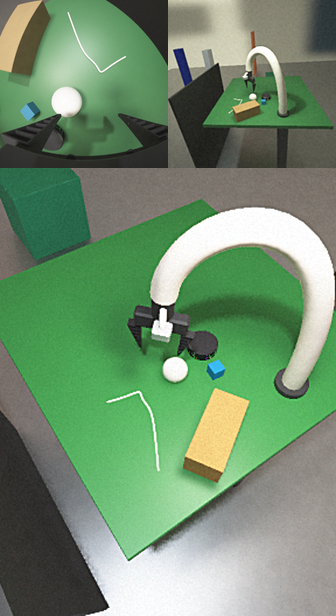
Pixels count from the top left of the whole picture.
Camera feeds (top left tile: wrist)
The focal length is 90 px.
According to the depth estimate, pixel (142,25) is 33.3 centimetres from the camera.
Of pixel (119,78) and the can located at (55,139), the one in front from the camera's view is the can located at (55,139).
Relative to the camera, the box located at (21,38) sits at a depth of 13.3 centimetres.
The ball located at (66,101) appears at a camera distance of 15.5 centimetres.
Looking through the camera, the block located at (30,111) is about 18.3 centimetres away.
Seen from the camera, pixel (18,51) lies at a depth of 13.8 centimetres.
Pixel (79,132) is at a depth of 22.3 centimetres.
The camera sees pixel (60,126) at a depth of 22.0 centimetres.
